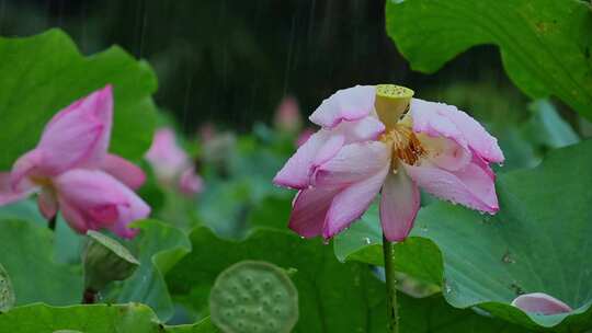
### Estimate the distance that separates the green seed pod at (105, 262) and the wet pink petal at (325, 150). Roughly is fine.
Around 1 ft, point to point.

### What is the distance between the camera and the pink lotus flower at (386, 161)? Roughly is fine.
I'd estimate 5 ft.

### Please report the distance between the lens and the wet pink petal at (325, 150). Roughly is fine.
The wet pink petal at (325, 150) sits about 5 ft away.

